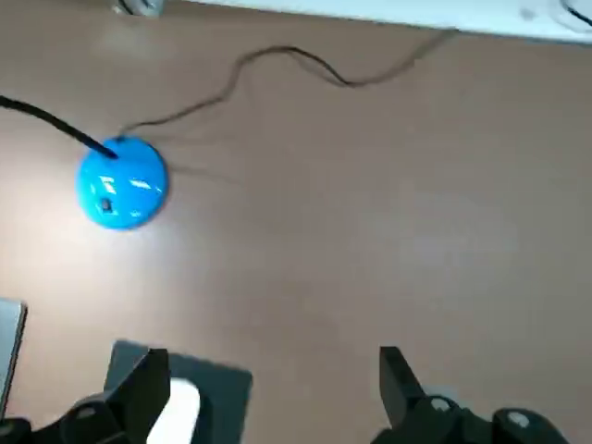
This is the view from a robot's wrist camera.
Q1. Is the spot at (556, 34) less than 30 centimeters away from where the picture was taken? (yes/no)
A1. no

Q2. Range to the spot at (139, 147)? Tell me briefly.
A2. Its depth is about 52.9 centimeters.

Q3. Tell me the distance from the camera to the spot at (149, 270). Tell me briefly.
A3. Depth: 52.2 centimeters.

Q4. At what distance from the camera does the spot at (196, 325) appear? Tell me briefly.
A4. Around 50.8 centimeters.

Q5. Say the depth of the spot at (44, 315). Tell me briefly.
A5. I'd say 53.3 centimeters.

